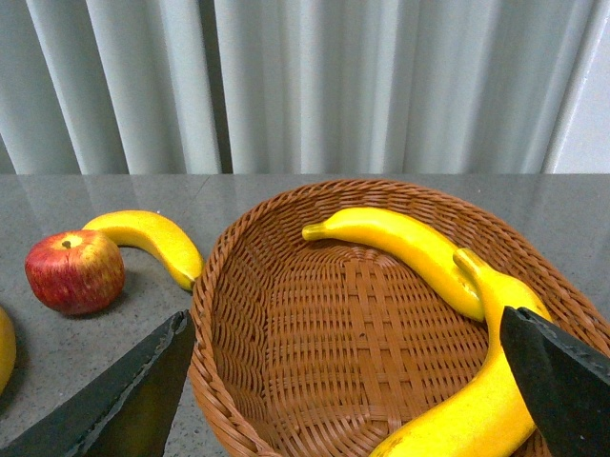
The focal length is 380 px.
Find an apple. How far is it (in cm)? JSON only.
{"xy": [74, 268], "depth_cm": 30.6}
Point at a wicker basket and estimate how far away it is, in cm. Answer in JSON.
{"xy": [327, 345], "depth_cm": 28.4}
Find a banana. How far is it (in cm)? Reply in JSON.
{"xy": [147, 230], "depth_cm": 39.5}
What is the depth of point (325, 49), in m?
0.551
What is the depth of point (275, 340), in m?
0.288
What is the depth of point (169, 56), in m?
0.564
